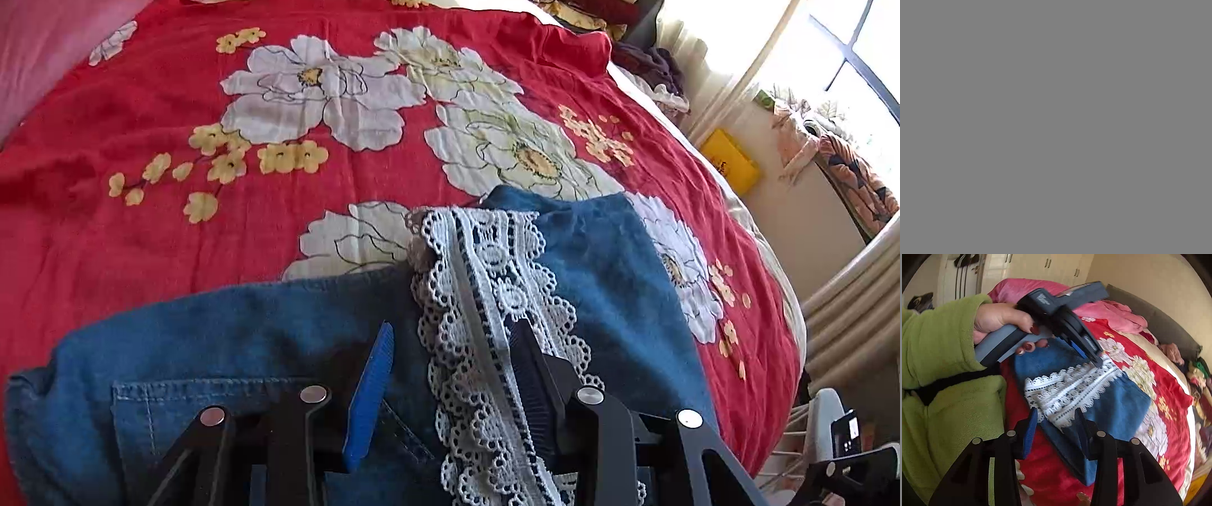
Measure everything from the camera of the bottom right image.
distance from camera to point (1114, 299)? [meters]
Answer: Approximately 1.650 m.
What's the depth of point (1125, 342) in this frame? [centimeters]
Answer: Approximately 45.5 cm.
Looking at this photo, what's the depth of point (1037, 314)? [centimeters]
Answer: Approximately 12.1 cm.
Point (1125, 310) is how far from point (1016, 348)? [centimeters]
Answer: Approximately 151.8 cm.
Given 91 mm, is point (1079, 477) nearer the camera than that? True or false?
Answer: False.
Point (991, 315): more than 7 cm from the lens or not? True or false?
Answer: True.
